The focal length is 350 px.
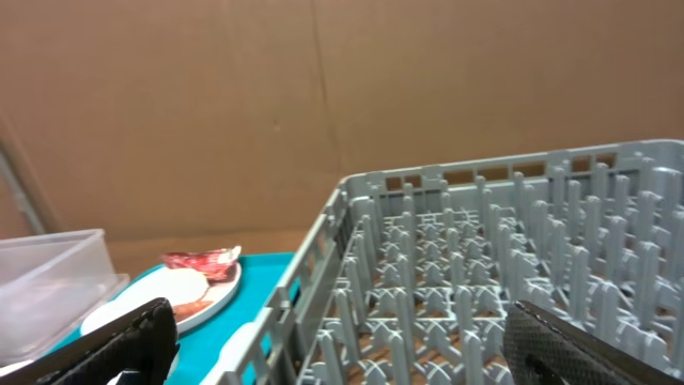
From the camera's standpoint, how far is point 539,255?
0.42 metres

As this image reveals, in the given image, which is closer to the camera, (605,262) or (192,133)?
(605,262)

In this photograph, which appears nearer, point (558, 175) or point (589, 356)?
point (589, 356)

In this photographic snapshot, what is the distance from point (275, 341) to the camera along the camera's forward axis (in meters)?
0.29

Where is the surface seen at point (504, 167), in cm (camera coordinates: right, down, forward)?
(26.7, -3.8, 55.4)

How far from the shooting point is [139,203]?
77.2cm

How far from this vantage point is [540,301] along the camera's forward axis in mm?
349

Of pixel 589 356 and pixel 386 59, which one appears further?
pixel 386 59

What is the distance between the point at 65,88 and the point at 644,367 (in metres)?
0.93

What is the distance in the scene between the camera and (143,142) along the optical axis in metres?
0.71

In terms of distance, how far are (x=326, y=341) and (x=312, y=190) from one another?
0.42 meters

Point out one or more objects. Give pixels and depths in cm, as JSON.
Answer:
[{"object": "rack", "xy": [481, 268], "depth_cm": 41.4}]

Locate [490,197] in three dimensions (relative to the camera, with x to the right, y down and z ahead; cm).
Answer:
(23.8, 1.0, 54.3)

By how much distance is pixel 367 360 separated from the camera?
34.0 centimetres

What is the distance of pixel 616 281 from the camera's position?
0.36 meters

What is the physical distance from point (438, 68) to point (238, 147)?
0.38 m

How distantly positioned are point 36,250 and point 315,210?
505mm

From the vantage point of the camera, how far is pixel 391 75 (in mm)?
560
